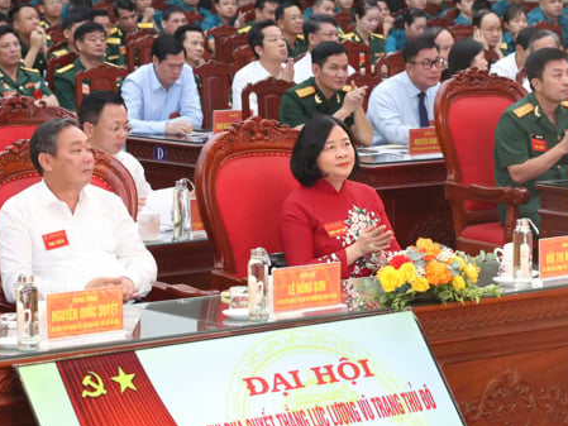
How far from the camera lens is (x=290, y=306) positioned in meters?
3.46

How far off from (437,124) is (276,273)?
2.61 meters

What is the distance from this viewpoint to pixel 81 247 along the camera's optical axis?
160 inches

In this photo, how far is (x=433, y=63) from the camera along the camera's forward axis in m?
6.82

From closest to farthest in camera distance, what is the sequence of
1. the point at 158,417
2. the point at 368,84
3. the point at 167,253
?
the point at 158,417, the point at 167,253, the point at 368,84

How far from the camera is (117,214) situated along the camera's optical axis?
13.6 feet

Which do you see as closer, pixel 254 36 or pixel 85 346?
pixel 85 346

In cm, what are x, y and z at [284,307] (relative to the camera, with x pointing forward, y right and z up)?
(346, 0, -20)

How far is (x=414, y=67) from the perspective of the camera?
22.5 feet

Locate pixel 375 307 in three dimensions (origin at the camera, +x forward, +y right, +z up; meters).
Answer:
(3.52, 0.20, -0.21)

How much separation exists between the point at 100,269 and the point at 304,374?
921mm

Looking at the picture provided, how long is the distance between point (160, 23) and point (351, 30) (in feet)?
7.75

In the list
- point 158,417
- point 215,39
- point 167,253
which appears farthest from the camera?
point 215,39

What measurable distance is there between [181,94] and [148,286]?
3.66m

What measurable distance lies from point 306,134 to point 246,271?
456 millimetres

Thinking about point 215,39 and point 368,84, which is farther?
point 215,39

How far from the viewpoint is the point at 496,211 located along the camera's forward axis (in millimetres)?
6071

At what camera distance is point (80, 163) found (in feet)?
13.1

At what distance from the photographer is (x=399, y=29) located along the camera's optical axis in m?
12.3

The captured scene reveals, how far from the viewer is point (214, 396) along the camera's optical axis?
3.19 meters

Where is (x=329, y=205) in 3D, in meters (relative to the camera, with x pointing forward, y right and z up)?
(4.33, 0.12, 0.02)

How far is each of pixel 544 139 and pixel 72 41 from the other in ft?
12.7

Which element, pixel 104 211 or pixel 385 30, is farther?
pixel 385 30
